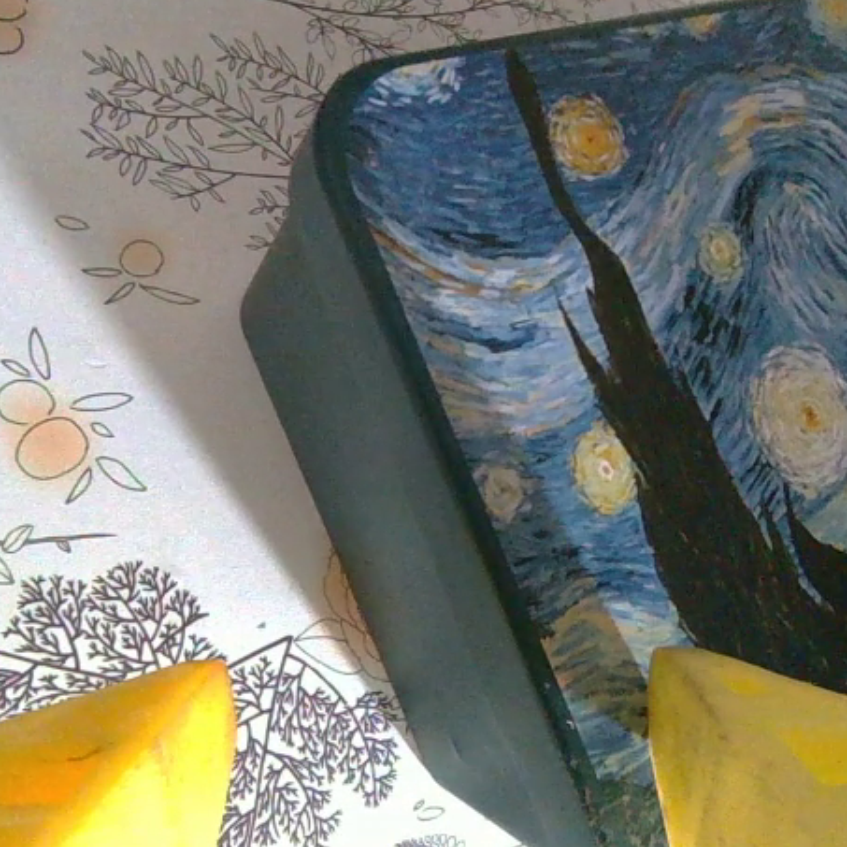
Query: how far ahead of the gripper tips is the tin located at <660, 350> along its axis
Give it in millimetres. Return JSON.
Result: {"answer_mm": 26}
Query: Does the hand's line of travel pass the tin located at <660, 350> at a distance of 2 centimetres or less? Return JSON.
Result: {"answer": false}
